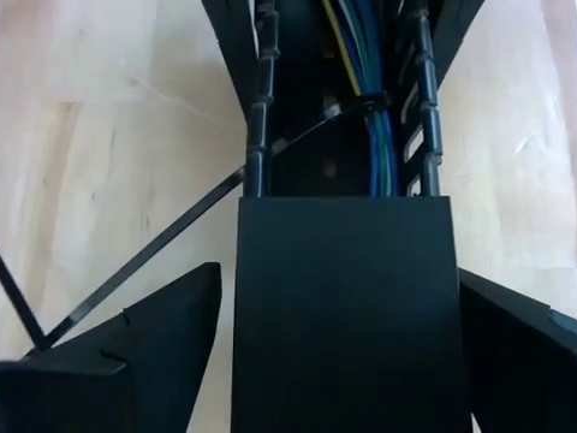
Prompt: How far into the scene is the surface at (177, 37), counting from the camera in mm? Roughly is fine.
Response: 165 mm

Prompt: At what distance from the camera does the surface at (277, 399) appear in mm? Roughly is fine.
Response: 79 mm

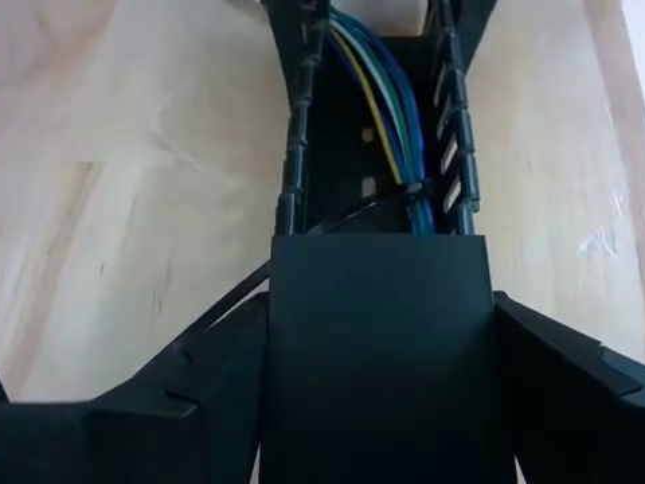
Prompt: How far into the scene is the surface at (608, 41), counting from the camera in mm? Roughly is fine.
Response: 183 mm

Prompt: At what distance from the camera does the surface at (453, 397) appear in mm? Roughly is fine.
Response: 81 mm

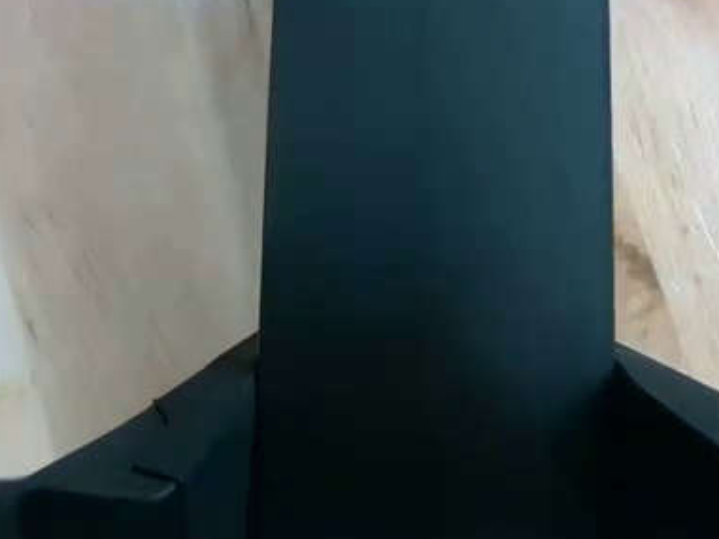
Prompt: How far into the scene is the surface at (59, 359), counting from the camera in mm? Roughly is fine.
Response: 133 mm

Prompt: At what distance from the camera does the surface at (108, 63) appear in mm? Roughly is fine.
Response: 138 mm

